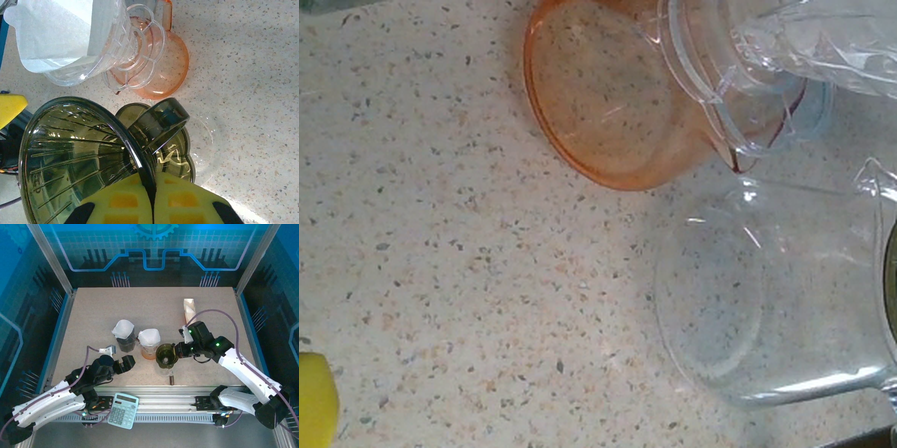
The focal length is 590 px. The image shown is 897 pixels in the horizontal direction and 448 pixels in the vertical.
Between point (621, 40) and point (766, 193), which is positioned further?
point (766, 193)

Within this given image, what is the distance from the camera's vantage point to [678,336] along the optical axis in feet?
0.981

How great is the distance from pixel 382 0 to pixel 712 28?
12.2 cm

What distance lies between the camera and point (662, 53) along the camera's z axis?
0.627ft

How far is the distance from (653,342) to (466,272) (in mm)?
103

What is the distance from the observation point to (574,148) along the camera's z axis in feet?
0.878

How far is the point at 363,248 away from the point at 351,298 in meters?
0.017

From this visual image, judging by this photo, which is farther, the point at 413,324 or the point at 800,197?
the point at 800,197

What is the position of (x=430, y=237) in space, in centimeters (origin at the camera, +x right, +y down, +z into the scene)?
(-6.2, 0.5, 22.3)

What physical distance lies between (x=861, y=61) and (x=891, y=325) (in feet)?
0.328

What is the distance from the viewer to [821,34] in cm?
15.3

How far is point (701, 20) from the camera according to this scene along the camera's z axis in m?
0.189

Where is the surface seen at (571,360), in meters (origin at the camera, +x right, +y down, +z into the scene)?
(-0.011, 0.058, 0.258)

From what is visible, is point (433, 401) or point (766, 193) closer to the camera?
point (433, 401)

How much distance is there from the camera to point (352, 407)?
202mm

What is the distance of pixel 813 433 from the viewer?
1.192ft

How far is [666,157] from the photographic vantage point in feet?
1.002

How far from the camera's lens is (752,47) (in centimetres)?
18.9

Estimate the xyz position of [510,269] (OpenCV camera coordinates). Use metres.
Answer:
(-0.035, 0.018, 0.243)

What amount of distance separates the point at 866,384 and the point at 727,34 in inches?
12.02

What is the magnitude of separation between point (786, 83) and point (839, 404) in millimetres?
254

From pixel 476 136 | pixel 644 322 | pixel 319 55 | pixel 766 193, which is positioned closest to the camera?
pixel 319 55

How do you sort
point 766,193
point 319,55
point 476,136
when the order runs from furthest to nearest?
point 766,193 > point 476,136 > point 319,55
